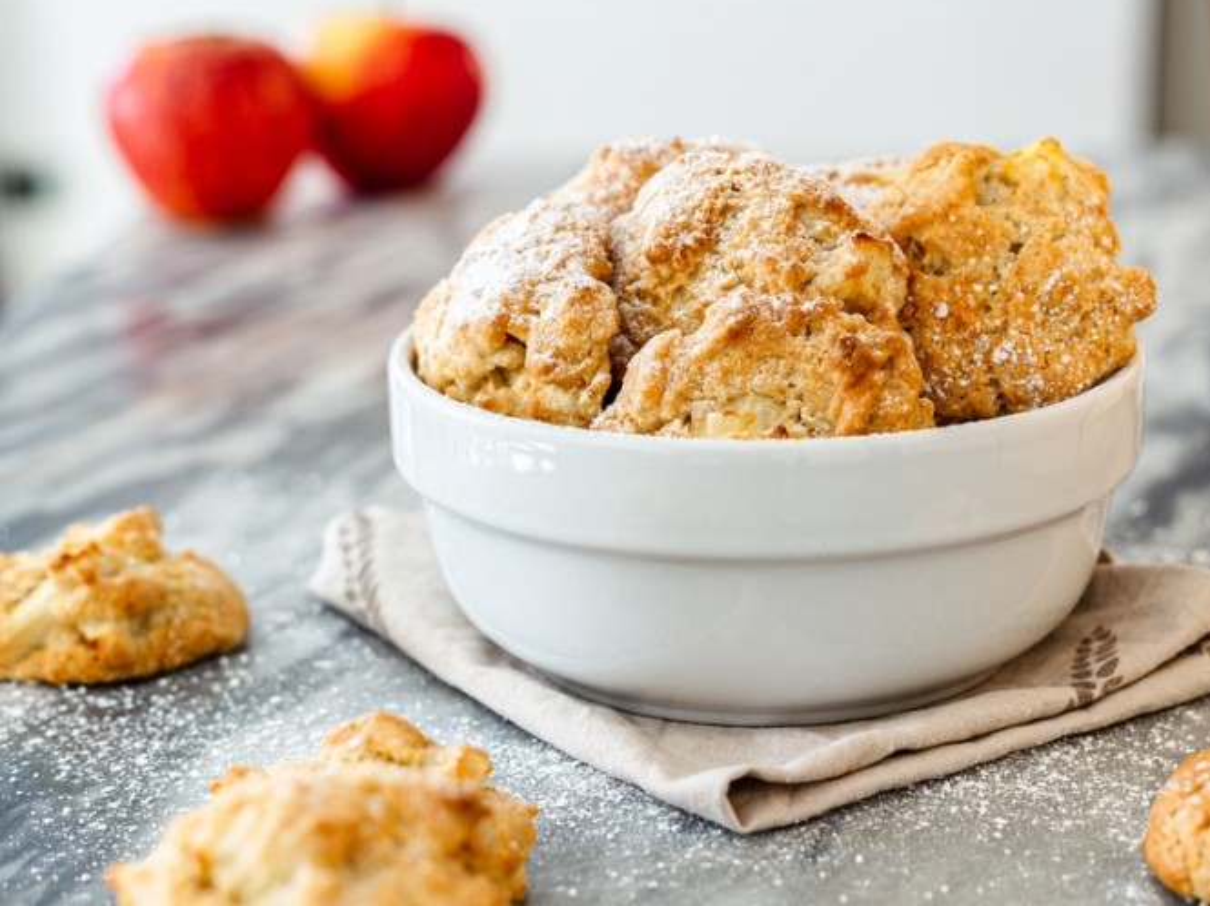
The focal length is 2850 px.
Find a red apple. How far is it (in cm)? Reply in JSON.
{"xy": [210, 124], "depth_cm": 106.8}
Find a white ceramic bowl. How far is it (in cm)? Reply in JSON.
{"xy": [765, 552], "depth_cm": 55.2}
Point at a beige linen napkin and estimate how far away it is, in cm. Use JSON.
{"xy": [821, 763], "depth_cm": 55.6}
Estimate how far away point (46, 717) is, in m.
0.60
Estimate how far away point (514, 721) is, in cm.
58.8
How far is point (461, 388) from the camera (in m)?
0.58
